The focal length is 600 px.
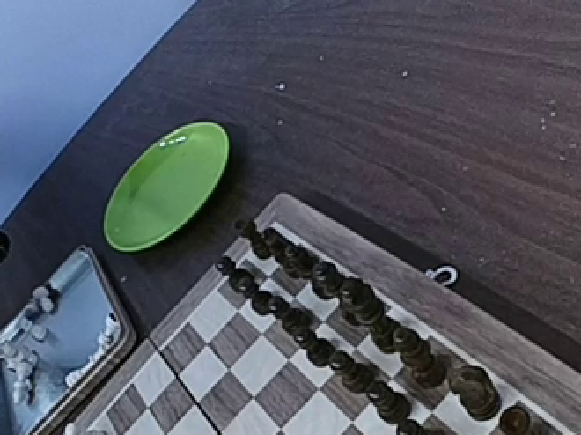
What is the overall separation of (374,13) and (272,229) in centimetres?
30.8

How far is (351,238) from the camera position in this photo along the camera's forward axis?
1.213 ft

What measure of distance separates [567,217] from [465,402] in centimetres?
13.9

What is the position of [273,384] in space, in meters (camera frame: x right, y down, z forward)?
(-0.009, 0.094, 0.330)

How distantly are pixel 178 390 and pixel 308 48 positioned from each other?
0.373 m

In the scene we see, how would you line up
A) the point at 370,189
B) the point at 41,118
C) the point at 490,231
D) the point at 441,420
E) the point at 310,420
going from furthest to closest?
the point at 41,118
the point at 370,189
the point at 490,231
the point at 310,420
the point at 441,420

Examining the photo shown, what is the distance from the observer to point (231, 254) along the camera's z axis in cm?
42.4

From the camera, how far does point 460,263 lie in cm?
34.5

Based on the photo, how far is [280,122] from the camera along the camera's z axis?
21.11 inches

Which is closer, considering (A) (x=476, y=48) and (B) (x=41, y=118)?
(A) (x=476, y=48)

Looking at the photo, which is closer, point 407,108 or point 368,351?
point 368,351

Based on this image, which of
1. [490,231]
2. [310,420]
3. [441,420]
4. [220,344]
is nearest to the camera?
[441,420]

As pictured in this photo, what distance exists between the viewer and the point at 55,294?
1.873ft

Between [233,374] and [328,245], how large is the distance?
0.099m

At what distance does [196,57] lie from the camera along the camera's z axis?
2.404 feet

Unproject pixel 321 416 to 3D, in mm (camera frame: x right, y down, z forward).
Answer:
(18, 103, 300)

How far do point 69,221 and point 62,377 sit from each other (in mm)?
234

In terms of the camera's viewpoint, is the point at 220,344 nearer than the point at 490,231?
No

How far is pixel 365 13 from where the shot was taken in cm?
57.6

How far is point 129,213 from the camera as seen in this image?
573 millimetres

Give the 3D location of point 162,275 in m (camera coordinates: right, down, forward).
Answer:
(-0.107, 0.049, 0.495)

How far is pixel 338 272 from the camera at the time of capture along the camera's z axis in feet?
1.137

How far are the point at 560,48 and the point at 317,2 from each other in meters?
0.313
